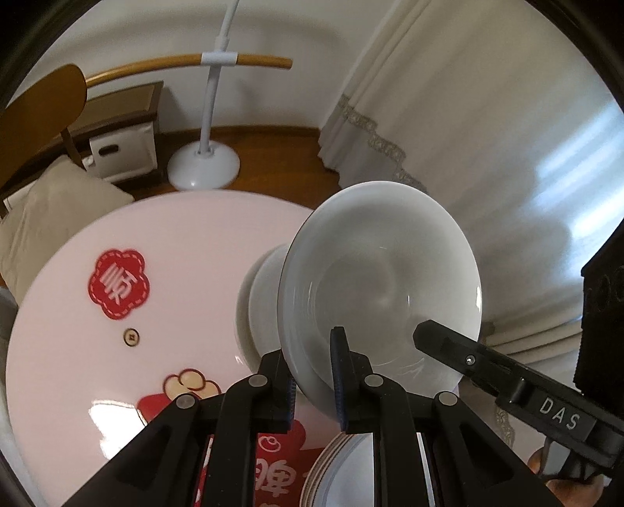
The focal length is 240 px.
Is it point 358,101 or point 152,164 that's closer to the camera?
Point 152,164
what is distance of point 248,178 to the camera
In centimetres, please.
119.3 cm
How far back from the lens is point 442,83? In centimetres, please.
67.1 cm
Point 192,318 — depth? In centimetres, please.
20.2 cm
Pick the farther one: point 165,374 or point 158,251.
Point 158,251
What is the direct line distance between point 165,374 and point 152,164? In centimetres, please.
108.0 cm
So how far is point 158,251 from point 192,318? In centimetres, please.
8.1 cm
